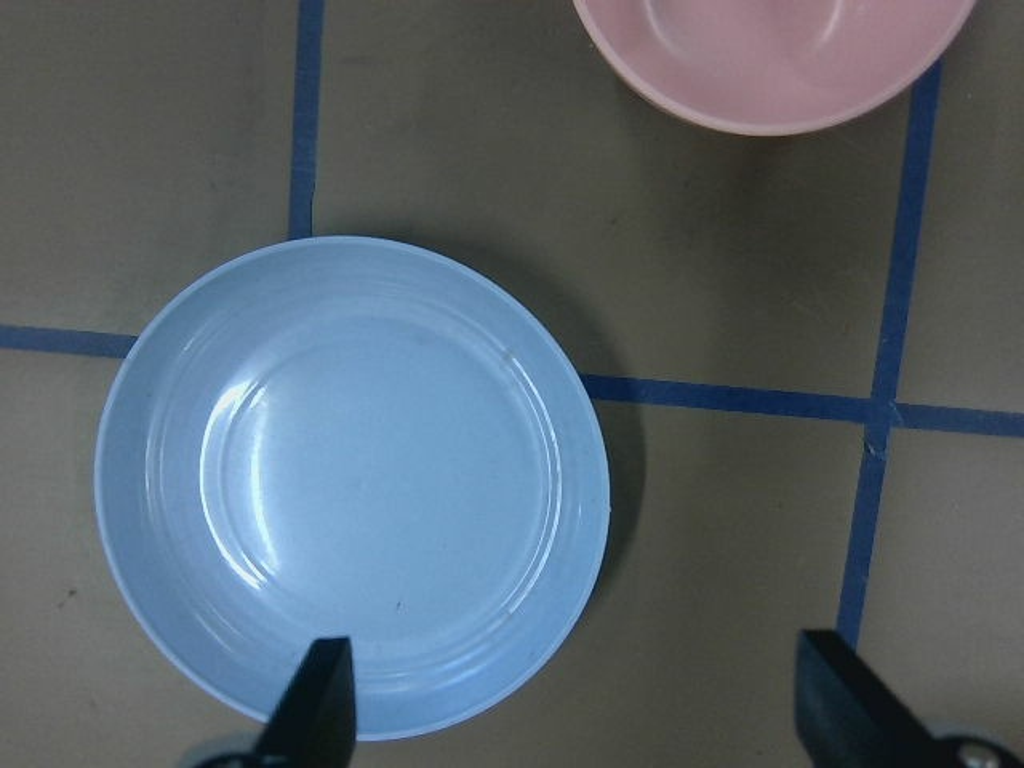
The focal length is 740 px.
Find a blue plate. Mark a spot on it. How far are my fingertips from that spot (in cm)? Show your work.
Where the fingertips would meet: at (570, 652), depth ≈ 16.0 cm
Blue plate: at (349, 447), depth ≈ 30.6 cm
Ahead = object depth − fingertip depth = 30.6 − 16.0 = 14.6 cm
Right of the fingertips ≈ -8.0 cm
Down from the fingertips ≈ -3.2 cm
Total distance = √(ahead² + right² + down²) = √(14.6² + (-8.0)² + (-3.2)²) = 17.0 cm
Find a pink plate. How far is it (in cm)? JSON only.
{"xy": [759, 68], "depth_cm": 27.4}
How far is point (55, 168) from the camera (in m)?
0.301
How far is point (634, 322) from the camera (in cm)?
29.9
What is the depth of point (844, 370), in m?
0.298
